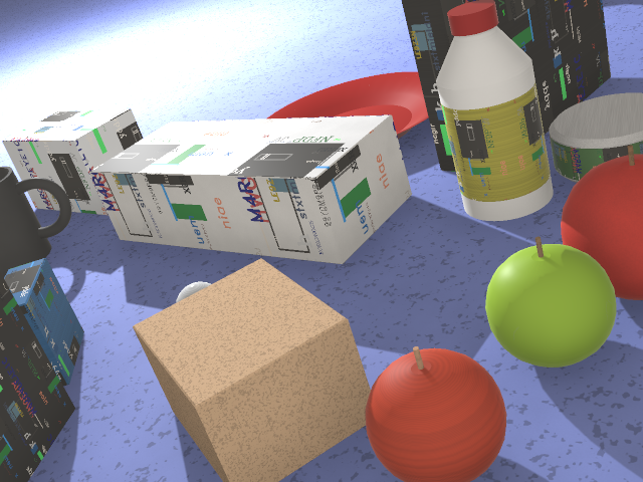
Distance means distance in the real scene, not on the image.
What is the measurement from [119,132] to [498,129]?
39.6cm

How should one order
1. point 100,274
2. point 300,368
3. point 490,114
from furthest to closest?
point 100,274
point 490,114
point 300,368

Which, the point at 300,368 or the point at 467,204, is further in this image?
the point at 467,204

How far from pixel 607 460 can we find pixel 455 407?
7.3cm

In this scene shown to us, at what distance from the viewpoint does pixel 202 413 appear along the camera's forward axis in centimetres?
34.1

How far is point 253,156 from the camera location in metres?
0.577

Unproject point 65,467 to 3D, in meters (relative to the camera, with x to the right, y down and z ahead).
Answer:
(-0.139, 0.123, 0.429)

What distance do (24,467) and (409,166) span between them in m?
0.372

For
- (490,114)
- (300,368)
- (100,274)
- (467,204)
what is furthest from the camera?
(100,274)

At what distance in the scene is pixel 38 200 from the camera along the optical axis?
0.811 meters

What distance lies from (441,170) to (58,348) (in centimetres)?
31.5

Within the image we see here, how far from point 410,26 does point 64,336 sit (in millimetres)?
323

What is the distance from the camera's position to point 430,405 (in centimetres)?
31.3

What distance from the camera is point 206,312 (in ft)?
1.333

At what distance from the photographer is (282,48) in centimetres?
114.1

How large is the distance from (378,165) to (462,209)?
0.068 m

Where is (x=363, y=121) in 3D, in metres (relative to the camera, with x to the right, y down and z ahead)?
(0.031, -0.088, 0.576)

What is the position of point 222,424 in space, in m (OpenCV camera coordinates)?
(-0.044, 0.081, 0.348)

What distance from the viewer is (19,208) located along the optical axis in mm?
676

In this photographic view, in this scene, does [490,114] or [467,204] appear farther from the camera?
[467,204]

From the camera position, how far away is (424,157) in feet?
2.159

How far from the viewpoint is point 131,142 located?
760mm
